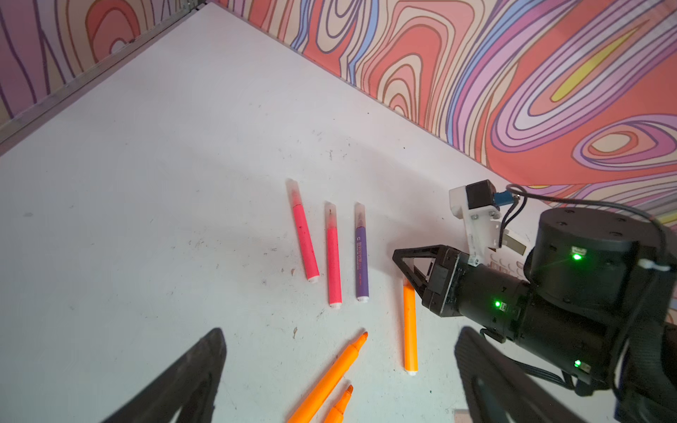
With depth held fixed, what translation aligns the gripper with the orange pen located at <306, 410>, in centimetres? A rough figure will do. -> left: 3 cm / down: 18 cm
camera to the orange pen located at <306, 410> distance pls
Use centimetres. A rough figure will do. -> 23 cm
